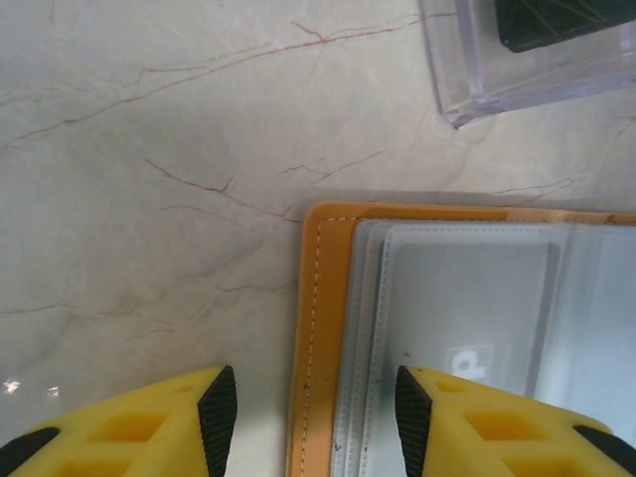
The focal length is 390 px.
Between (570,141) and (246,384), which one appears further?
(570,141)

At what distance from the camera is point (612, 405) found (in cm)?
14.6

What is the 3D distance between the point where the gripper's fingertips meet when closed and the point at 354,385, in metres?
0.01

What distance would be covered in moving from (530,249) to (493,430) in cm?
6.2

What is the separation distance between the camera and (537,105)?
0.11 meters

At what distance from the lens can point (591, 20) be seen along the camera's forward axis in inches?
3.22

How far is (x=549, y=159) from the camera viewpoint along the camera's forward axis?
116 millimetres

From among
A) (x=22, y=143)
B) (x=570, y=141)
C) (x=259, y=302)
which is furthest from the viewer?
(x=570, y=141)

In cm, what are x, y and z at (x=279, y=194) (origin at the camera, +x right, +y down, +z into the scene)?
(-0.7, -1.0, 8.9)

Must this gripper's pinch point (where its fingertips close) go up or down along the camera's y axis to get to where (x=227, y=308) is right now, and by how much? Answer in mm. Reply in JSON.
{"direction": "up", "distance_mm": 19}

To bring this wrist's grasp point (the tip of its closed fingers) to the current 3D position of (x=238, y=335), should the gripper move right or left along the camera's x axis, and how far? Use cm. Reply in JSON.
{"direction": "left", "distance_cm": 1.8}

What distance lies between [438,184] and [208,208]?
6.0 cm

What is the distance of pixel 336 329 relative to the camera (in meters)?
0.10

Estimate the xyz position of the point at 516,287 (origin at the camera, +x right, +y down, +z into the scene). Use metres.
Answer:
(0.059, 0.014, 0.113)

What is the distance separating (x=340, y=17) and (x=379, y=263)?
0.06m

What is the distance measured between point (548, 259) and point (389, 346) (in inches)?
2.29

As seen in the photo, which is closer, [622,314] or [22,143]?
[22,143]

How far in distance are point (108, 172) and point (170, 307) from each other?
3.1 centimetres

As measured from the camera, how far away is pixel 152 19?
0.07m

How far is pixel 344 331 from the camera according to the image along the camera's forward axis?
3.80 inches

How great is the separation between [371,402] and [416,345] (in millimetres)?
19

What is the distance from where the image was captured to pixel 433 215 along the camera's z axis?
0.331 feet

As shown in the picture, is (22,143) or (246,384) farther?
(246,384)

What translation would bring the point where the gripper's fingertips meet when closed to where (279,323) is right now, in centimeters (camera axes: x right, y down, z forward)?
(-0.9, -1.5, 0.2)

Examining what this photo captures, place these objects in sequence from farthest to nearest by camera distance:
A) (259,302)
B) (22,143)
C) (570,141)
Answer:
(570,141)
(259,302)
(22,143)

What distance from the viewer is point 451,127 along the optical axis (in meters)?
0.10

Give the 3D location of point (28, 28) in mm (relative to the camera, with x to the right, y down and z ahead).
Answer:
(-49, -37, 67)
